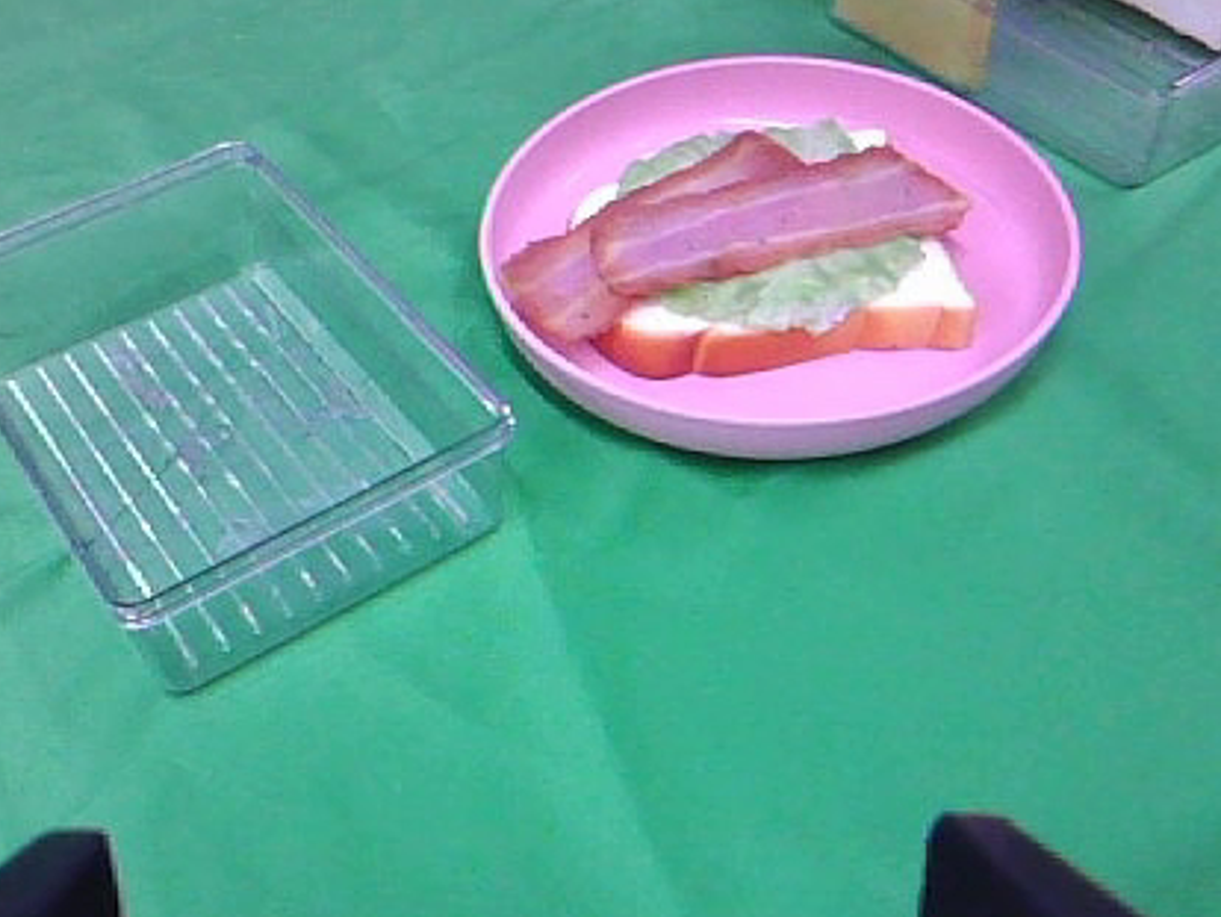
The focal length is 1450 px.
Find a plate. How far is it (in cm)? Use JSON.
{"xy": [844, 402], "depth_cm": 50.0}
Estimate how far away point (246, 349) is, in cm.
54.3
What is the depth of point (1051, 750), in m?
0.412
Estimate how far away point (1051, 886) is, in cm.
10.3
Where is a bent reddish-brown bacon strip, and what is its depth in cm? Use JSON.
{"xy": [862, 196], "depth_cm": 52.7}
